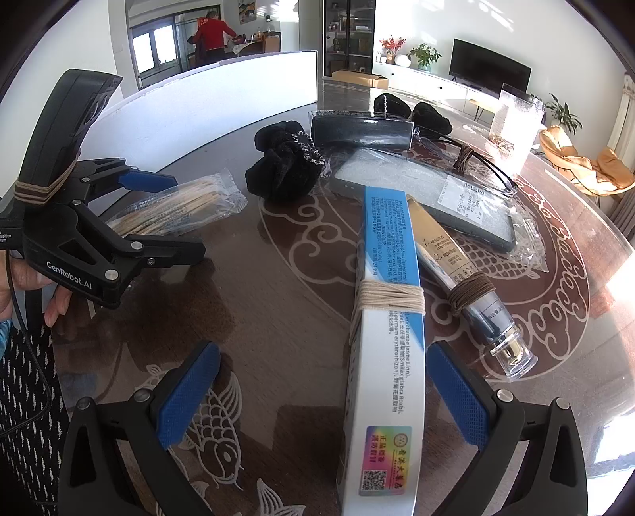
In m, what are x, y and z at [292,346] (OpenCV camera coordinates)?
(-0.014, 0.034, 0.109)

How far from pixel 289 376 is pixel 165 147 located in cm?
28.1

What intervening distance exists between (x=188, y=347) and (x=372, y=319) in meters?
0.093

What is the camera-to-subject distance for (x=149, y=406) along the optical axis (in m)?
0.053

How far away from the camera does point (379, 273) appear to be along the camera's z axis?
0.303ft

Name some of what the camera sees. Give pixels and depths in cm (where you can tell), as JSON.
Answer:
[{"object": "gold tube", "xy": [457, 270], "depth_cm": 12.4}, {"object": "cotton swabs", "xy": [186, 202]}, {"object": "long blue-and-white box", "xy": [391, 357], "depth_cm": 7.4}]

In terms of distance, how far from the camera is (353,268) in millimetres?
133

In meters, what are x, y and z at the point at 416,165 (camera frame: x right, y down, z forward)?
(0.088, -0.101, 0.200)

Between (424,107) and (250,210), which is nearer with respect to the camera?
(250,210)

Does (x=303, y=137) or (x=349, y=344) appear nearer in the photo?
(x=349, y=344)

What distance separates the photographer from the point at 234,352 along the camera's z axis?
4.20 inches

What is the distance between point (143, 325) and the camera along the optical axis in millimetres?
113

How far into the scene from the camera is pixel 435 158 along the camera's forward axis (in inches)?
8.83

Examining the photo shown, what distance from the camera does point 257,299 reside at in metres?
0.123

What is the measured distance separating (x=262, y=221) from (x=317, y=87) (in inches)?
13.57

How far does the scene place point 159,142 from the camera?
0.203 m

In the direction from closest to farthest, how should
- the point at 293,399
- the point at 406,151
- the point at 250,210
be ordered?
the point at 293,399 < the point at 250,210 < the point at 406,151

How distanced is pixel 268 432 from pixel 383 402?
57mm
